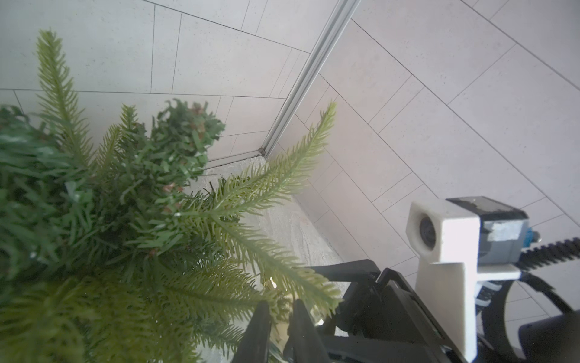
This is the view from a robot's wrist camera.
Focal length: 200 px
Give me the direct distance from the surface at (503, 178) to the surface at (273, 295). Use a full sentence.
Going straight from the surface at (503, 178) to the surface at (273, 295) covers 54.0 centimeters.
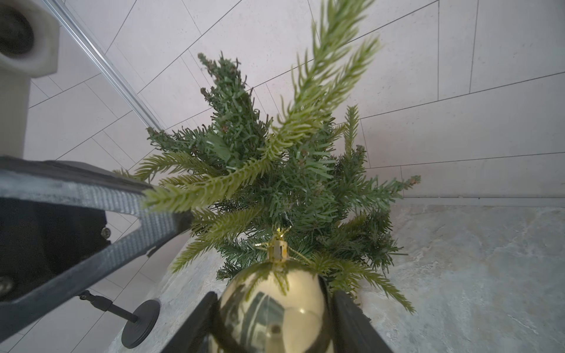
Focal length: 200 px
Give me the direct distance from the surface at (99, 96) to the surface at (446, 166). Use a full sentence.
Going straight from the surface at (99, 96) to the surface at (446, 166) covers 95.4 centimeters.
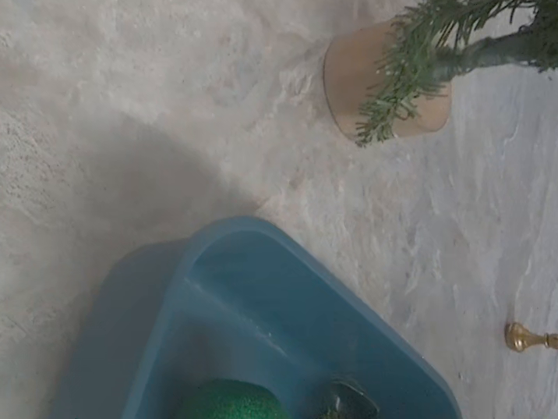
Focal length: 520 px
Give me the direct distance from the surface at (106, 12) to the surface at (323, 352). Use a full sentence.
Going straight from the surface at (106, 12) to the surface at (323, 352) covers 22.0 centimeters.
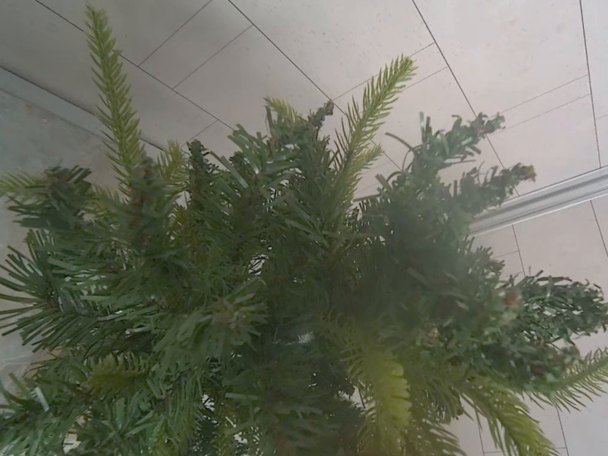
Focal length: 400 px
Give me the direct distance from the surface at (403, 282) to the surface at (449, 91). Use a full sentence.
Going straight from the surface at (403, 282) to the surface at (449, 91) covers 36.7 centimeters.
